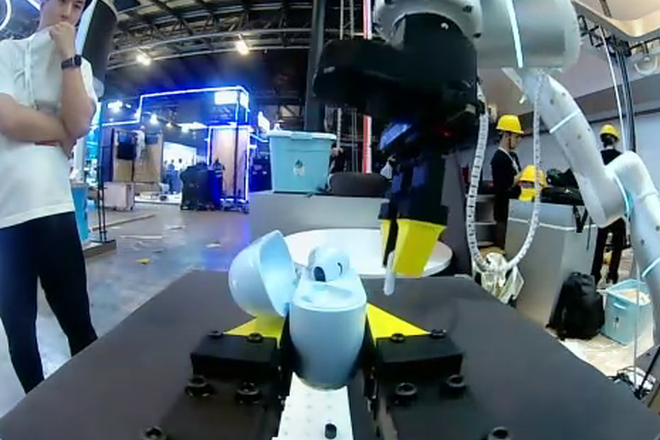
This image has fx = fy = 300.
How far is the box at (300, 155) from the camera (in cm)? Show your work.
Physical size: about 29.9 cm
Opposite edges: (299, 192), (302, 133)
Size in the image = sqrt((302 - 299)^2 + (192 - 133)^2) = 59 px
Depth = focal length * physical size / size in the image = 300 * 29.9 / 59 = 152.0 cm
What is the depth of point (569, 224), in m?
1.419
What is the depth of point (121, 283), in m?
1.968
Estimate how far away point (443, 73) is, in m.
0.175
